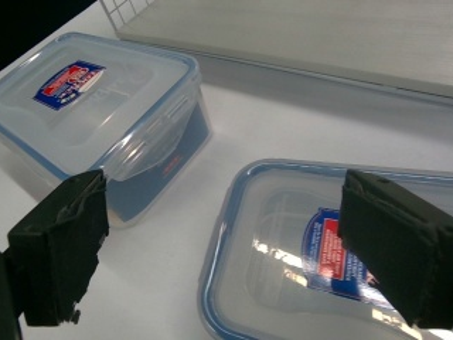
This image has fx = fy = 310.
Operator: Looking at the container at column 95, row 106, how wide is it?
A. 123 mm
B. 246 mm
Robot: A
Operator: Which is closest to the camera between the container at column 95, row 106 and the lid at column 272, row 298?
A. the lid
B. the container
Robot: A
